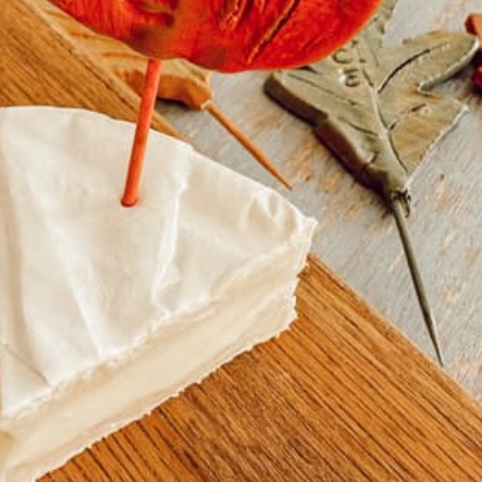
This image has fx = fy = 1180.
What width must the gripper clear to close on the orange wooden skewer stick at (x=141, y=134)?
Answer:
approx. 0.2 centimeters
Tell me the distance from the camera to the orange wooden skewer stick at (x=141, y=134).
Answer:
approx. 18.7 centimeters
